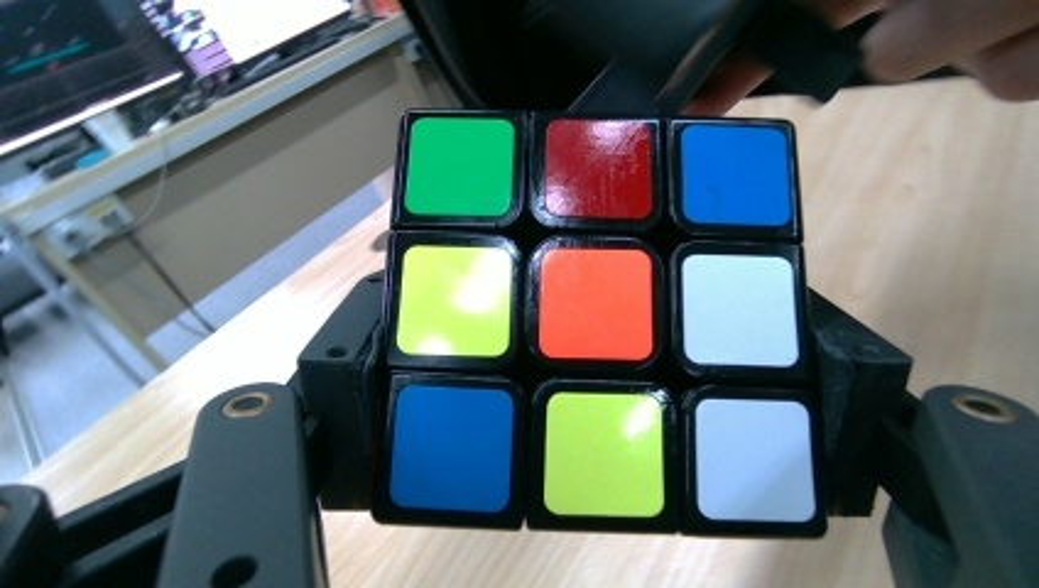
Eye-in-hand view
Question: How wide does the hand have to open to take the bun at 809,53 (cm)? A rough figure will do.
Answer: Not in this picture.

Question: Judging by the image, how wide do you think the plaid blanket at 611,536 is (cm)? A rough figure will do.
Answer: Not in this picture.

